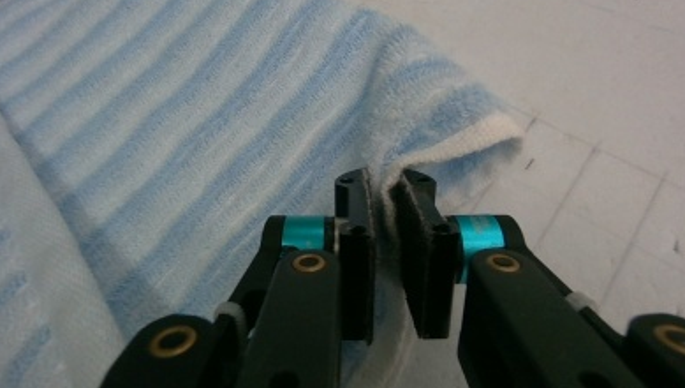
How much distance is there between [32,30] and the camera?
0.167m

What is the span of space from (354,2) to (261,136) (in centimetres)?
7.0

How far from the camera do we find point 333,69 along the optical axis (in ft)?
0.452

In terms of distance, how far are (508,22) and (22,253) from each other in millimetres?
184

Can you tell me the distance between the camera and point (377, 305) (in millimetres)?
87

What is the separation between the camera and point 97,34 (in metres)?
0.162

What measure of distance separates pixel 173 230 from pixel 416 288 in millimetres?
77

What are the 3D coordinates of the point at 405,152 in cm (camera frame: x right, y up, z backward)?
(1.6, 1.1, -9.8)

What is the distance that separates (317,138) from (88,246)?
7.9cm

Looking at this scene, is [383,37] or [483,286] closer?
[483,286]

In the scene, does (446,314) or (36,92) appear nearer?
(446,314)

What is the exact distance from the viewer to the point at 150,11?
0.164m

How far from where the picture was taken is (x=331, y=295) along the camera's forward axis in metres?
0.060

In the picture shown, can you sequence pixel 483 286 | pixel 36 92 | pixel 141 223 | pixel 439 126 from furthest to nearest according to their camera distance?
pixel 36 92 > pixel 141 223 > pixel 439 126 > pixel 483 286

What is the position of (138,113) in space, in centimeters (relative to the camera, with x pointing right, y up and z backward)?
(-7.5, 2.9, -13.9)

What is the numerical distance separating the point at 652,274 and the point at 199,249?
0.406ft

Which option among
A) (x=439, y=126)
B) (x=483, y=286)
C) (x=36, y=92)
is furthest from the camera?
(x=36, y=92)

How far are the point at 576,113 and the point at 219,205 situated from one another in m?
0.117

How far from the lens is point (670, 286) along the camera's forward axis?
0.321ft

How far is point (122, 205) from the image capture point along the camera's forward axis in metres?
0.123

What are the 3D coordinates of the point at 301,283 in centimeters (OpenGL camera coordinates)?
(-0.7, -1.4, -6.2)

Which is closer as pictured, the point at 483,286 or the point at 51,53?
the point at 483,286

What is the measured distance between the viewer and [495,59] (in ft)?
0.443
